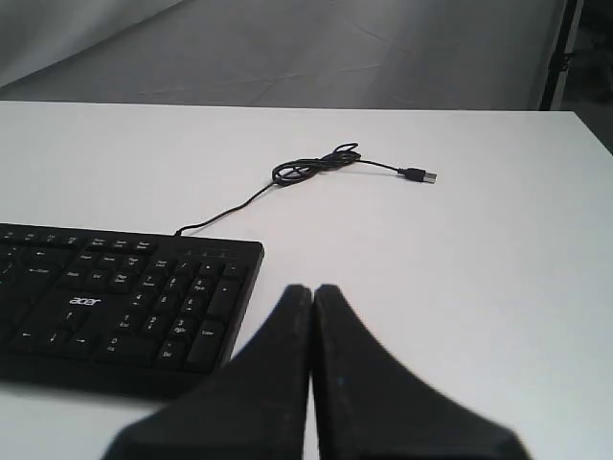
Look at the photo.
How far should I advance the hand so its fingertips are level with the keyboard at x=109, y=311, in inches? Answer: 7.4
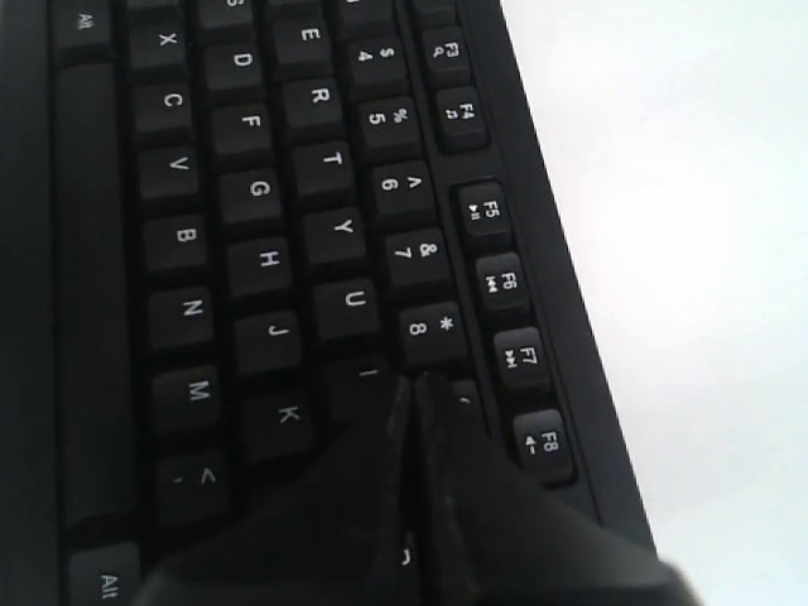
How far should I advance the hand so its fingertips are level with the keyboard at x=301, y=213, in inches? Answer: 2.0
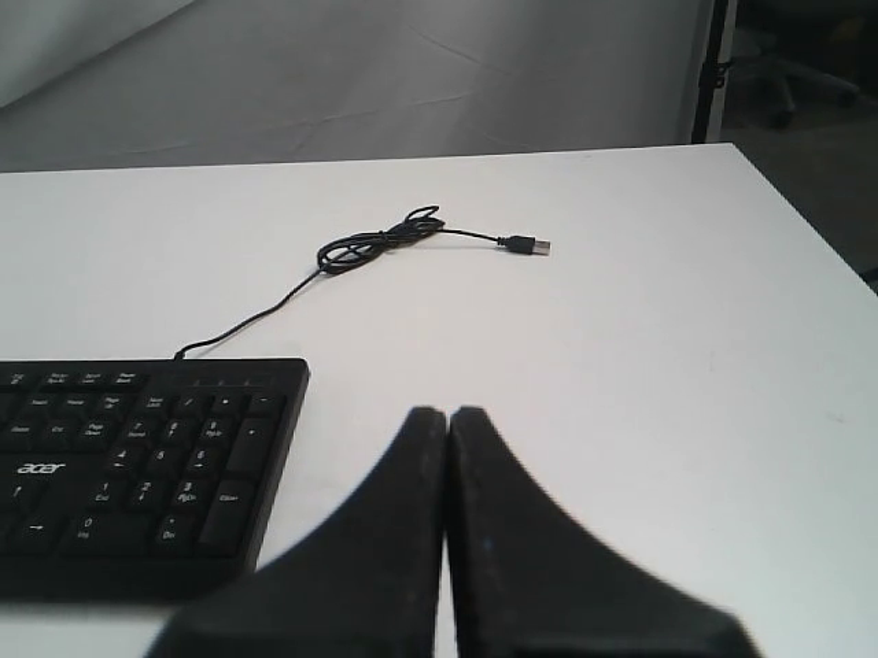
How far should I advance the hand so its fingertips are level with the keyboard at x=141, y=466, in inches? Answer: 7.0
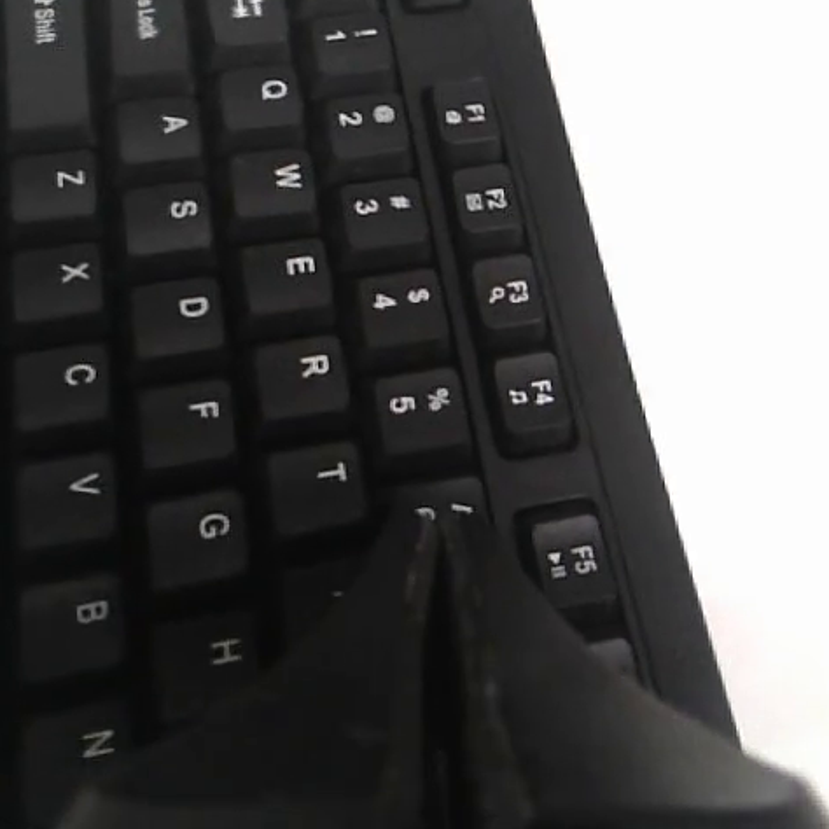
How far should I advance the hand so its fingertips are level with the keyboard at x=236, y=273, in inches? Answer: 1.9
